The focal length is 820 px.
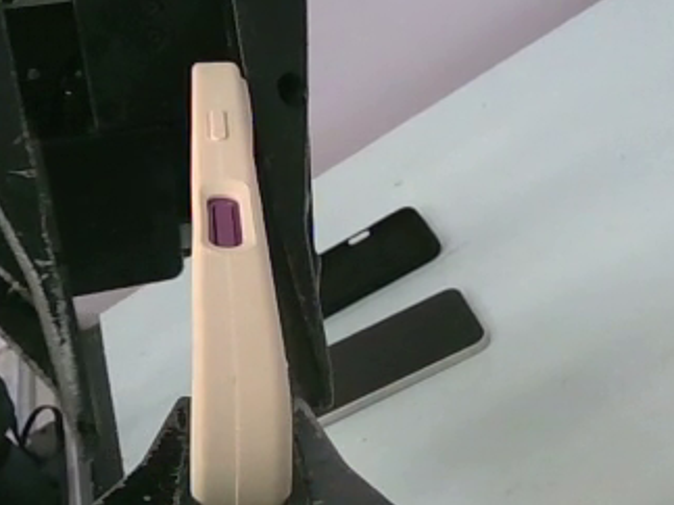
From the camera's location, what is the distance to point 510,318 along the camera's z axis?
0.571 metres

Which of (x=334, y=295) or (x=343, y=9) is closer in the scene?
(x=334, y=295)

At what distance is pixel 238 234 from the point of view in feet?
0.411

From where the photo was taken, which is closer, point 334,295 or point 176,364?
point 334,295

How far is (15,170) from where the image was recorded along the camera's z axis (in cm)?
20.0

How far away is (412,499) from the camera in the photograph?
18.96 inches

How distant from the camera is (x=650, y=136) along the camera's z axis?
26.30 inches

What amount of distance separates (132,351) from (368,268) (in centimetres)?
24.9

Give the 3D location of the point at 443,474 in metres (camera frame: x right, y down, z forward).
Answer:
(0.063, 0.133, 0.487)

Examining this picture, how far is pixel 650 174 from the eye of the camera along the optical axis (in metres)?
0.632

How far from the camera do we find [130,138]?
0.233m

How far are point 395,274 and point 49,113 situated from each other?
45.7cm

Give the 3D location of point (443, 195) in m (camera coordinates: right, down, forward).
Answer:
(0.091, -0.049, 0.735)

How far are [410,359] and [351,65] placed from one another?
1.360 feet

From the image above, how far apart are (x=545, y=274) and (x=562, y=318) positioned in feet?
0.165

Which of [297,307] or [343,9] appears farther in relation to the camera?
[343,9]

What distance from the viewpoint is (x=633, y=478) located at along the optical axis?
43.2 centimetres
